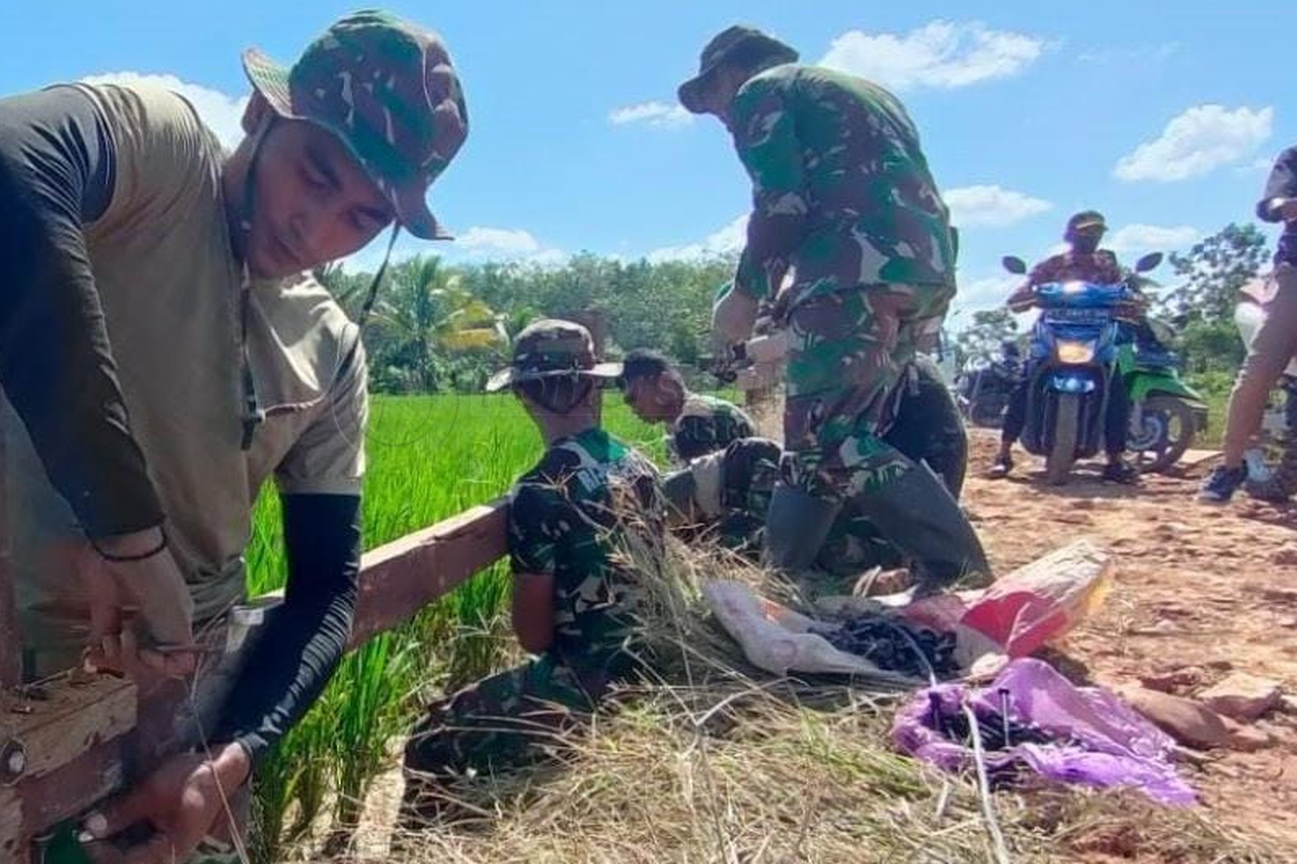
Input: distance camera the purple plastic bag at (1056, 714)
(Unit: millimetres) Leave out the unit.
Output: 2354
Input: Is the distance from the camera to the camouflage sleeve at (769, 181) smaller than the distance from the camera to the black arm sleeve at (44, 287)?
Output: no
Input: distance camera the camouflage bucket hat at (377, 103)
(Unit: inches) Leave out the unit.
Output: 78.9
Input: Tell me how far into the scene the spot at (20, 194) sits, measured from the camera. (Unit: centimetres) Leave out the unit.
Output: 155.7
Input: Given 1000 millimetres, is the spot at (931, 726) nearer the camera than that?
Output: no
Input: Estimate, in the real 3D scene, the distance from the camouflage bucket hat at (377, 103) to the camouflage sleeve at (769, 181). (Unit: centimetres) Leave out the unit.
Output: 180.5
